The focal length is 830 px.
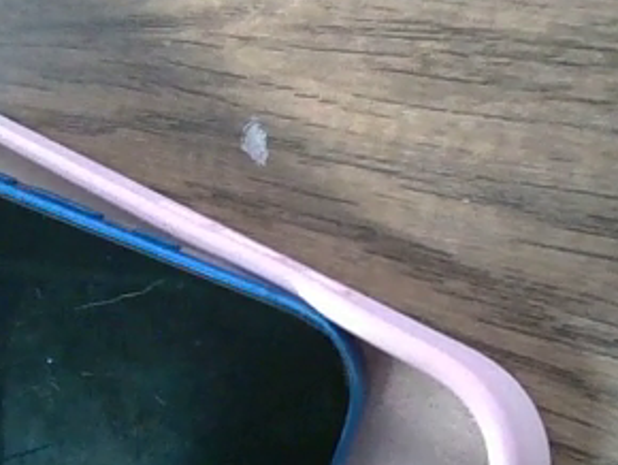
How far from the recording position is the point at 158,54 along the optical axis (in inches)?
5.65

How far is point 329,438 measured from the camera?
0.336ft

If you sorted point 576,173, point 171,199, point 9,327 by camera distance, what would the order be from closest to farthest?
point 576,173, point 9,327, point 171,199

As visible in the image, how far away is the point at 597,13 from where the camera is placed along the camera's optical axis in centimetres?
9.7

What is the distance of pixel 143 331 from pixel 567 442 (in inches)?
2.21

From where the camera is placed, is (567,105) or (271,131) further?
(271,131)

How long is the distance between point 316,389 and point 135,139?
6.4cm

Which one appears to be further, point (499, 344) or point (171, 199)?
point (171, 199)

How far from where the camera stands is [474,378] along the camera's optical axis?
0.094 meters

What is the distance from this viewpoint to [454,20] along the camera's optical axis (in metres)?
0.108

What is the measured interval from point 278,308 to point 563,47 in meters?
0.046

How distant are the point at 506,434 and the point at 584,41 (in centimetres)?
4.6

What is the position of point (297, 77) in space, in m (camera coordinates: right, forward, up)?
(-0.002, 0.124, 0.023)

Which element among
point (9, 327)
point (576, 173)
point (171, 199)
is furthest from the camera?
point (171, 199)

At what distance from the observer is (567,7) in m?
0.099

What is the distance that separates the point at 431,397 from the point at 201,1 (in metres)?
0.075

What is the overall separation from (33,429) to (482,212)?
7.0 cm

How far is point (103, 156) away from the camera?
151mm

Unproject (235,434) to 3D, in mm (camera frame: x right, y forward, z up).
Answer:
(-10, 106, -26)

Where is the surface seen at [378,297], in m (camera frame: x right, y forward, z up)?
(0.009, 0.113, -0.009)

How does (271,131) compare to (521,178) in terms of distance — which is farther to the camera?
(271,131)

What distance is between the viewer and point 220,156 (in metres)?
0.133

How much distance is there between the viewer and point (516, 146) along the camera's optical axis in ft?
0.334
